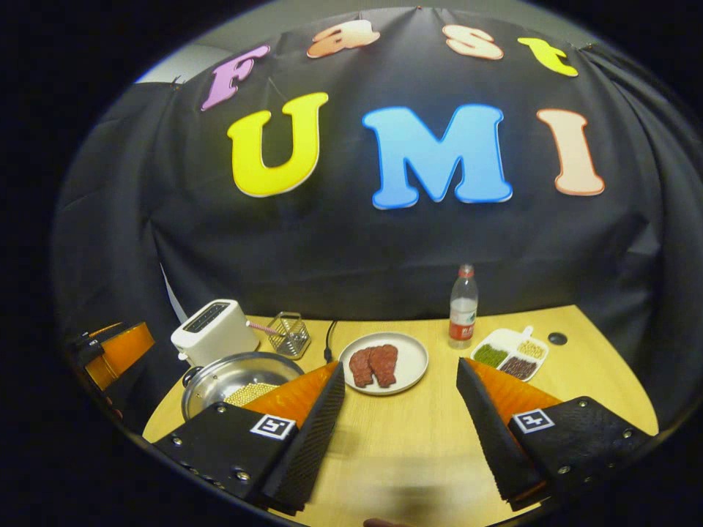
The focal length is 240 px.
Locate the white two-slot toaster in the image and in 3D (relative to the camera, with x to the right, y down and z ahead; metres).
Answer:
(211,333), at (-0.318, 0.168, 0.437)

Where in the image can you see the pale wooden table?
(584, 380)

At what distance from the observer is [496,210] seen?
473mm

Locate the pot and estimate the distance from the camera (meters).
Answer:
(232, 377), 0.414 meters

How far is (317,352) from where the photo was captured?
1.890 feet

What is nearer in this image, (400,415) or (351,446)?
(351,446)

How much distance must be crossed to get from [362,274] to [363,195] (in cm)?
24.0

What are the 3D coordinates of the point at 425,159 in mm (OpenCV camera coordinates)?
(158, -274, 473)

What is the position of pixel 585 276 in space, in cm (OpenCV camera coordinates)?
(67.3, 3.8, 43.1)

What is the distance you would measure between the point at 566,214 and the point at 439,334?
511mm

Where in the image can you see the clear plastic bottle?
(463, 307)

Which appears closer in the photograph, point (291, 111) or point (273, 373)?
point (273, 373)

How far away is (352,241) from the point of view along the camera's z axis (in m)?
0.60

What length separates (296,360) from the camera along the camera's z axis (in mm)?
551

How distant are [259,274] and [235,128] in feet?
1.71

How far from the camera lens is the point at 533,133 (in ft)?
1.18

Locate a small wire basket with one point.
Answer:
(288, 333)

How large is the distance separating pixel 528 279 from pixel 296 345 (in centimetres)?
65.8

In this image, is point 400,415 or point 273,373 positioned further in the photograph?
point 273,373

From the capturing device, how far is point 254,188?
59.1 centimetres

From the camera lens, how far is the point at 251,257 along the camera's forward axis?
2.256ft

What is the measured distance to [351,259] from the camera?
627 millimetres
